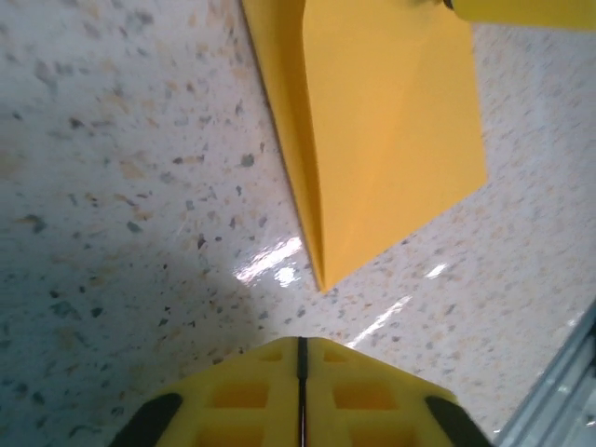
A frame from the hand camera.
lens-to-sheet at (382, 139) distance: 0.12m
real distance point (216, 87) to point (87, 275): 0.05m
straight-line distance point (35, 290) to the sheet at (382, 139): 0.10m
